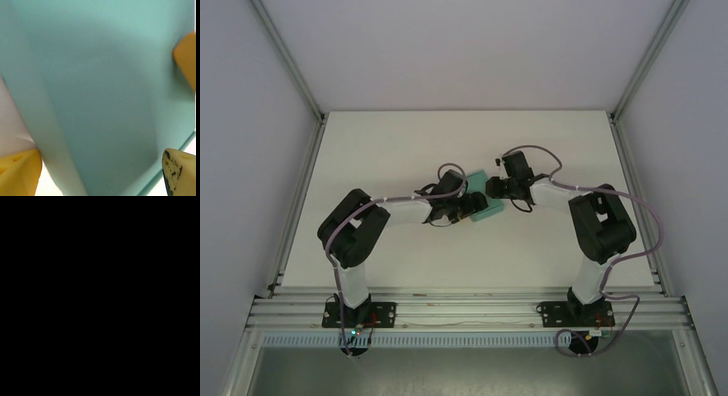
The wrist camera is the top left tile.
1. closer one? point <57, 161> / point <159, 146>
Point <57, 161> is in front.
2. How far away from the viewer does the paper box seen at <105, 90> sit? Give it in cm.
Close to 7.3 cm.
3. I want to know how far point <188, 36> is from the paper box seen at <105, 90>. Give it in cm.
Roughly 7.1 cm in a straight line.
